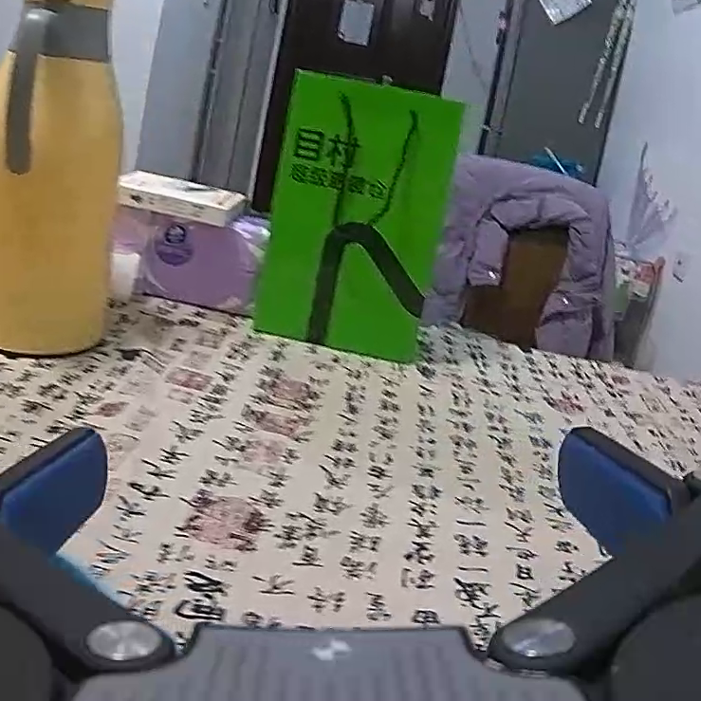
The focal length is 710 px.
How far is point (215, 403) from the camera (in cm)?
56.9
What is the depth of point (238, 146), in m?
4.722
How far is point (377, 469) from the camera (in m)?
0.513
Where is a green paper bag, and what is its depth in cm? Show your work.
Position in the image: (366, 156)
Edge pixels: (330, 346), (382, 85)
Size in pixels = √((382 − 330)² + (346 − 85)²) = 266 px
Physical size ≈ 27.3 cm
Distance from the camera = focal length × physical size / size in pixels = 710 × 27.3 / 266 = 72.9 cm
